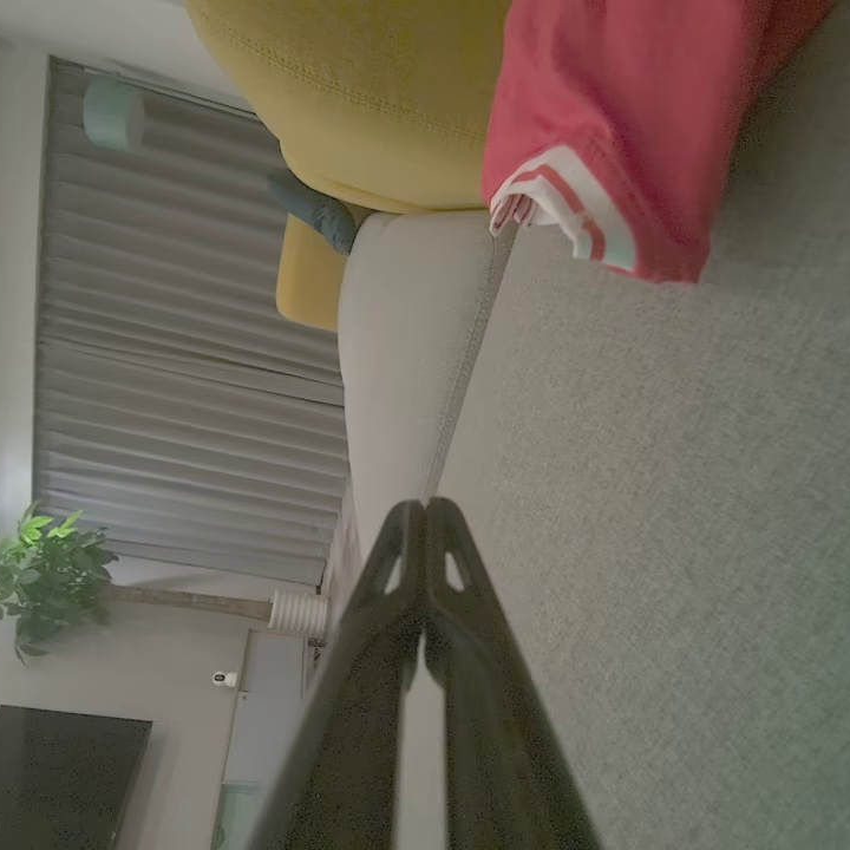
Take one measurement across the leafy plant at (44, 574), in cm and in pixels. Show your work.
Actual span: about 69.1 cm
Edge pixels: (17, 524), (72, 625)
Span in pixels = sqrt((72 - 17)^2 + (625 - 524)^2) = 115 px
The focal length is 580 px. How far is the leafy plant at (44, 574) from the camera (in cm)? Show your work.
Distance = focal length * actual span / span in pixels = 580 * 69.1 / 115 = 348.5 cm
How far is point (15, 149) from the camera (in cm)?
315.5
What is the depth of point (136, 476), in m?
4.046
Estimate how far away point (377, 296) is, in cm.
122.6
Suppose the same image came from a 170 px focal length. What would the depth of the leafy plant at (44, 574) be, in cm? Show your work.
Distance = focal length * actual span / span in pixels = 170 * 69.1 / 115 = 102.1 cm
